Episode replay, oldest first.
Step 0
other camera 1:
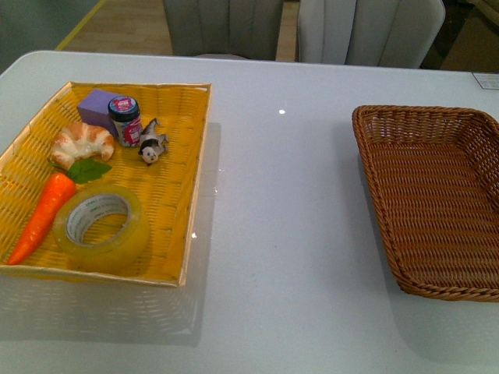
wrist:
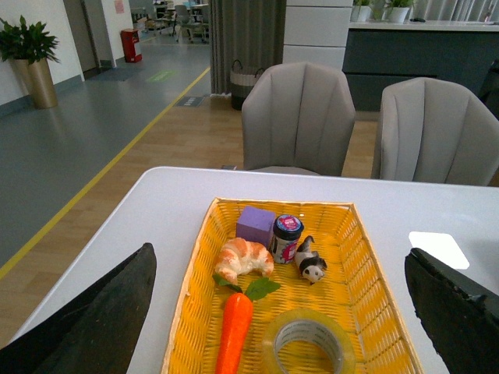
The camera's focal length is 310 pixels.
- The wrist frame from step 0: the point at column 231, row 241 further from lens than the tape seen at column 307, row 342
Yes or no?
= Yes.
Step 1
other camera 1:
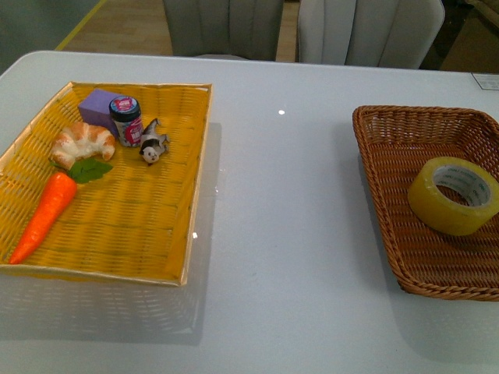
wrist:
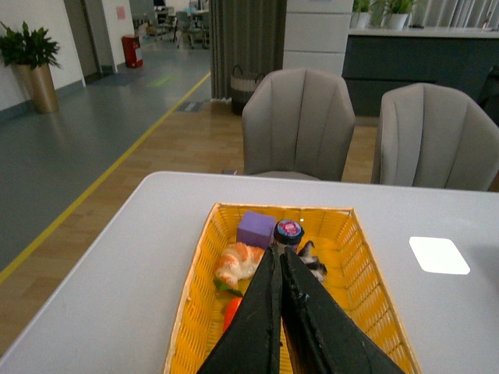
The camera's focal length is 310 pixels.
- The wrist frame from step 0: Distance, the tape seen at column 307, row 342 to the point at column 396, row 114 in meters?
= 0.880
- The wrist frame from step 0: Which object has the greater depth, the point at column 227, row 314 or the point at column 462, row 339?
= point at column 227, row 314
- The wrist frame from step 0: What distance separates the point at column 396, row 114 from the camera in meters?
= 1.042
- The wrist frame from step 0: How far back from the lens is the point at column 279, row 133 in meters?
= 1.279
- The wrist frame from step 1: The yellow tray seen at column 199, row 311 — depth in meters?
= 0.429
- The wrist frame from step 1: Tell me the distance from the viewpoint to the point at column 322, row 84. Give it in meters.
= 1.157
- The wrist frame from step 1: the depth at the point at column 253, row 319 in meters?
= 0.067
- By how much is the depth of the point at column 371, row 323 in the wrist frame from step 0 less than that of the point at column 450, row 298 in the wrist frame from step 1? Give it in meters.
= 0.085
